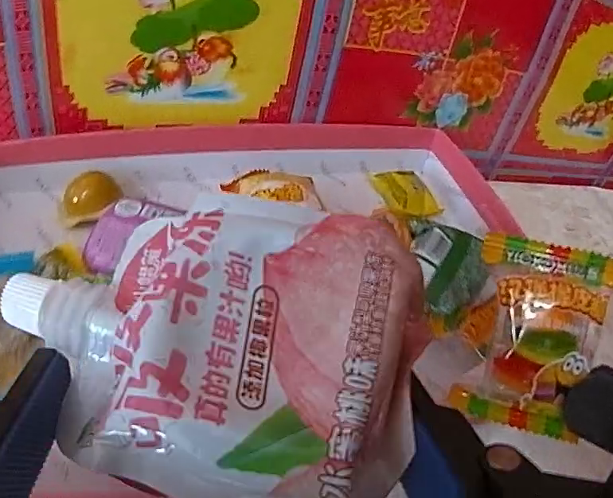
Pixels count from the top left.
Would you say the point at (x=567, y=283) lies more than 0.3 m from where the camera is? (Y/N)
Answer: N
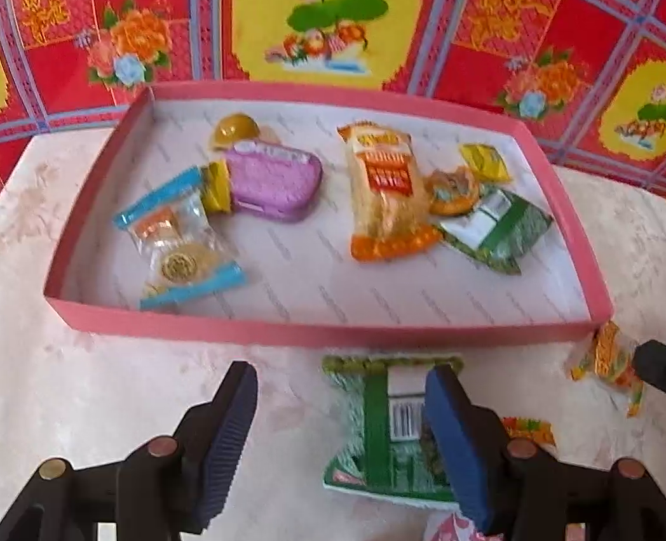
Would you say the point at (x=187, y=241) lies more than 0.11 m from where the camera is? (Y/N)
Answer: Y
